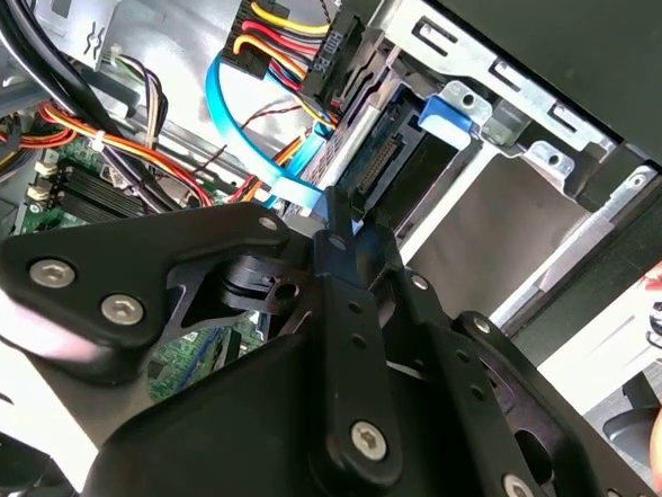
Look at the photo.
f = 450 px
Question: What's the spatial distance between the surface at (361, 229) and the surface at (363, 456)?
[1] 155 millimeters
[2] 253 millimeters
[3] 95 millimeters
[4] 413 millimeters
Answer: 3

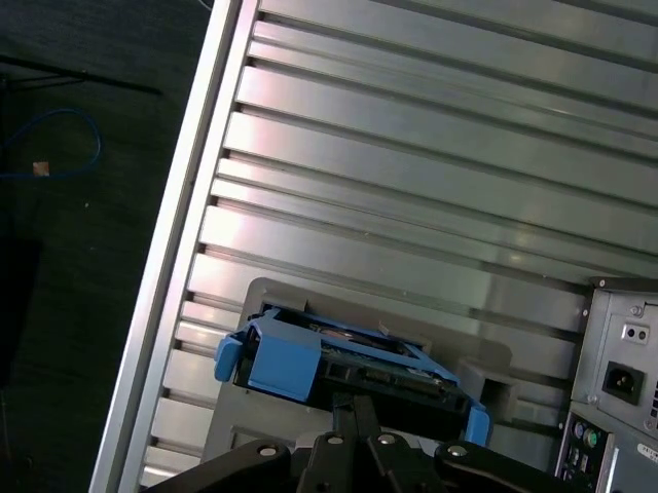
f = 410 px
Question: What's the spatial distance between the surface at (421, 395) and the surface at (129, 149)?
[1] 1198 millimeters
[2] 722 millimeters
Answer: 1

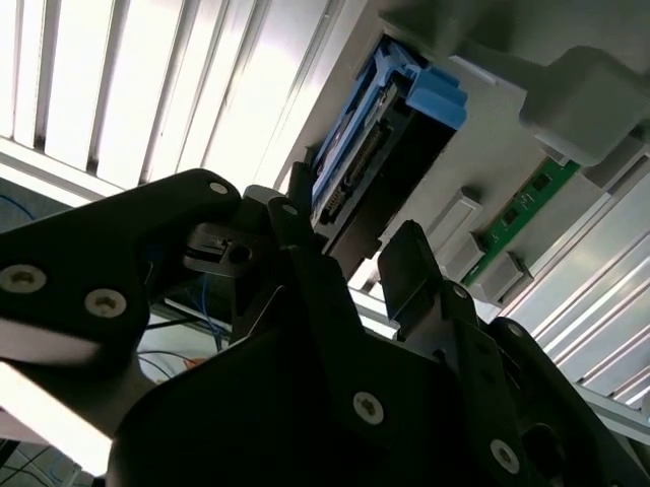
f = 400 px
Question: What's the spatial distance between the surface at (545, 250) and the surface at (511, 351)?
[1] 226 millimeters
[2] 464 millimeters
[3] 110 millimeters
Answer: 1

